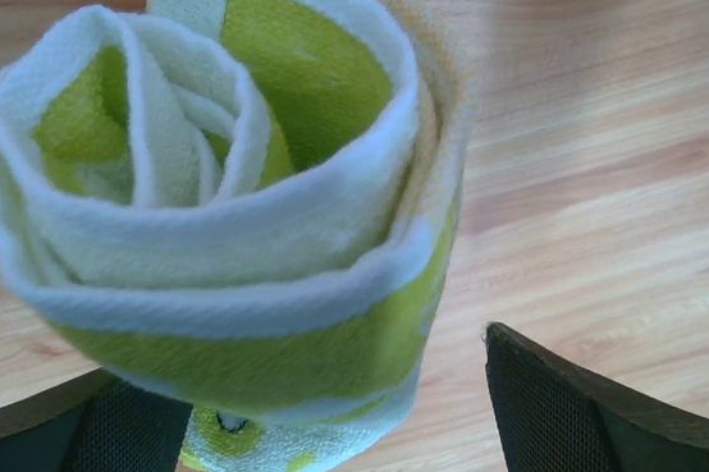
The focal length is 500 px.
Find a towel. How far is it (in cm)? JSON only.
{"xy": [289, 301], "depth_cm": 6.1}
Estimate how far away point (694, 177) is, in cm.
16.3
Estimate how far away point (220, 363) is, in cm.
6.6
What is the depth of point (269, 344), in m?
0.06
